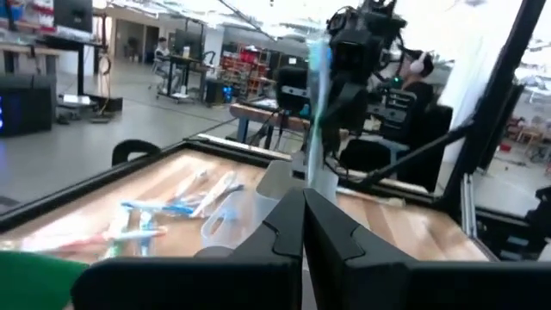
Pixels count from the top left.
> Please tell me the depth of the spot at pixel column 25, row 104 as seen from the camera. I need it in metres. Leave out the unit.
3.055
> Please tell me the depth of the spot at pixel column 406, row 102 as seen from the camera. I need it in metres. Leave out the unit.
0.355
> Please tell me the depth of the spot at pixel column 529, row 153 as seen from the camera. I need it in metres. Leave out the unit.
4.462
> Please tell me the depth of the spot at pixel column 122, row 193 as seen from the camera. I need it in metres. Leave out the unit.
0.523
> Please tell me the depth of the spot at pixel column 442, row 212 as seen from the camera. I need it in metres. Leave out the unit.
0.758
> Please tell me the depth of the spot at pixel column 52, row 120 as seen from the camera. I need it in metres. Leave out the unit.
3.411
